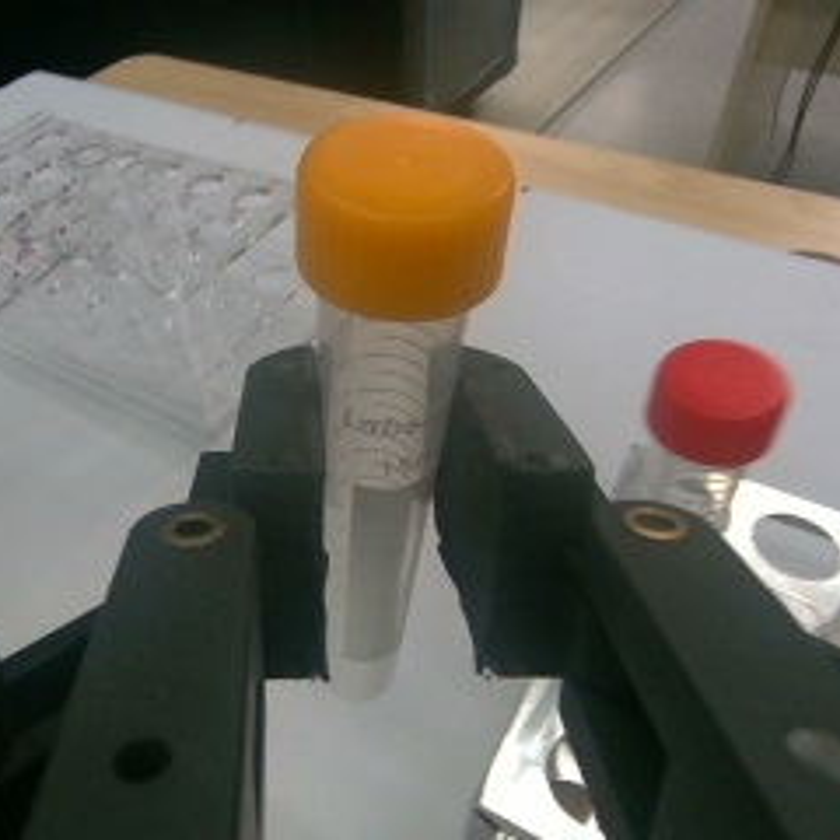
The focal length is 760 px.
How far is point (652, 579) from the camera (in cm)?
6.6
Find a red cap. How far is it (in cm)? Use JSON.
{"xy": [719, 393], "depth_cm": 12.3}
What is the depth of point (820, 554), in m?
0.170
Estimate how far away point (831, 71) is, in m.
1.253
